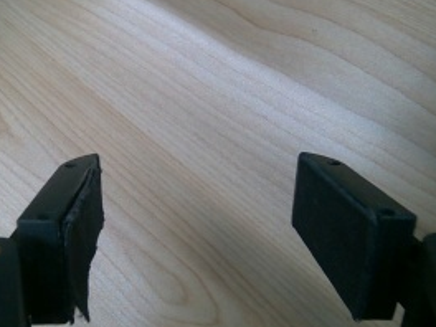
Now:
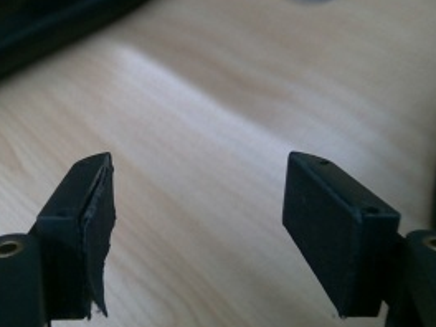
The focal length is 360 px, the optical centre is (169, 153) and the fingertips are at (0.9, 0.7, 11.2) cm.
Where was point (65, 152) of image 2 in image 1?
[56, 111]
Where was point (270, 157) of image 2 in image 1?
[290, 108]
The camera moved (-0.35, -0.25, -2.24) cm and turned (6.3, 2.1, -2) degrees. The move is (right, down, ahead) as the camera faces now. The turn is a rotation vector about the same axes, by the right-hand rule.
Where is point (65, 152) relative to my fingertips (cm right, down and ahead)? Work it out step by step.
Match in image 1: (56, 111)
Lens distortion: small
With the camera's turn undone = (56, 111) rotated by (-6.3, -2.1, 2) degrees = (43, 146)
Parallax in x = 43 - 65 = -22 px
Pixels from centre = 43 - 169 = -126 px
Depth = (focal length * move right - pixels from centre * move ahead) / parallax = (360 * (-0.35) - (-126) * (-2.24)) / (-22) = (-126 - 282.24) / (-22) = -408.24 / (-22) = 18.6 cm
Right of the camera = (x - centre x) * depth / focal length = (65 - 169) * 18.6 / 360 = -5.4 cm
Down from the camera = (y - centre y) * depth / focal length = (152 - 153) * 18.6 / 360 = -0.1 cm
Offset = (right, down, depth) - fingertips = (-5.4, -0.1, 18.6) - (0.9, 0.7, 11.2) = (-6.3, -0.8, 7.4) cm
Is that point where the fingertips would close? no
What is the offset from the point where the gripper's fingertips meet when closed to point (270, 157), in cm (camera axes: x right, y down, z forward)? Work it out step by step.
Match in image 1: (290, 108)
Lens distortion: small
With the camera's turn undone = (290, 108) rotated by (-6.3, -2.1, 2) degrees = (275, 152)
Parallax in x = 275 - 270 = 5 px, too small to triangulate
Depth by eye ≈ 17.5 cm
Right of the camera = (x - centre x) * depth / focal length = (270 - 169) * 17.5 / 360 = 4.9 cm
Down from the camera = (y - centre y) * depth / focal length = (157 - 153) * 17.5 / 360 = 0.2 cm
Offset = (right, down, depth) - fingertips = (4.9, 0.2, 17.5) - (0.9, 0.7, 11.2) = (4.0, -0.5, 6.3) cm
Is that point where the fingertips would close? no
